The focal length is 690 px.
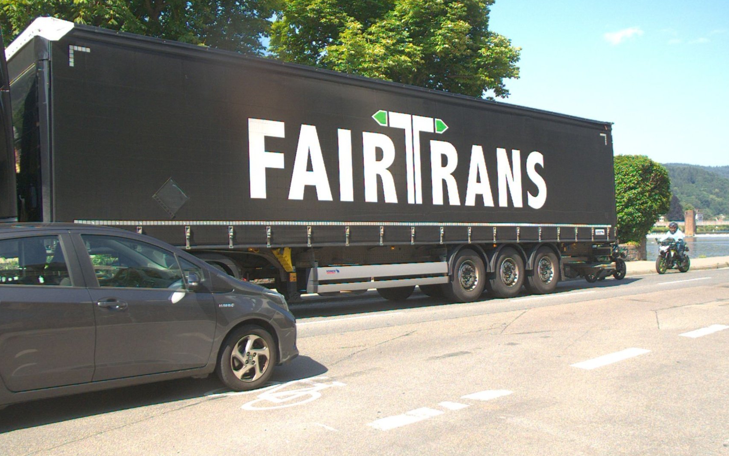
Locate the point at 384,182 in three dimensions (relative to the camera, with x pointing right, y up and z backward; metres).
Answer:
(0.36, 0.78, -12.49)

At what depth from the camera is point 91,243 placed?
571 centimetres

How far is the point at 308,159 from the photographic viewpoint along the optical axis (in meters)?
11.5

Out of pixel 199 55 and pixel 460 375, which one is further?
pixel 199 55

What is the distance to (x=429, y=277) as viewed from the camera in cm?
1325

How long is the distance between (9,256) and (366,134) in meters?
7.87

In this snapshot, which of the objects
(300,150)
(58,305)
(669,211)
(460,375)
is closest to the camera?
(58,305)

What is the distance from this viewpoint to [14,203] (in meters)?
8.58

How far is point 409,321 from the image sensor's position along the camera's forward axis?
425 inches

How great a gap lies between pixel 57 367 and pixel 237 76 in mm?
6293

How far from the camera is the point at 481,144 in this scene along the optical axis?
14284 mm

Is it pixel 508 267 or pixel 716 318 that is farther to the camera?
pixel 508 267

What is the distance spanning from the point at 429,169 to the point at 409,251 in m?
1.62

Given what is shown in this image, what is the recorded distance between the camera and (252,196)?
35.2ft

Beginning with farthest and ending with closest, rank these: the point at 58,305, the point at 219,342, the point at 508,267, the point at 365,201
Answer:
the point at 508,267, the point at 365,201, the point at 219,342, the point at 58,305

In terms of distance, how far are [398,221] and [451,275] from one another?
1.81 meters

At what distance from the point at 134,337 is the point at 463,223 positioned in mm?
9089

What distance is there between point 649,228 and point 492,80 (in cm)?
952

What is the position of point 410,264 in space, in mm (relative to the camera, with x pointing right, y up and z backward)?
(873, -652, -12982)

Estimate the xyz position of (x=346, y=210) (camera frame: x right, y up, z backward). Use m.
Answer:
(-0.31, 0.30, -12.32)

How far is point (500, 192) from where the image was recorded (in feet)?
47.9

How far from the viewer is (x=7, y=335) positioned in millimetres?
5068
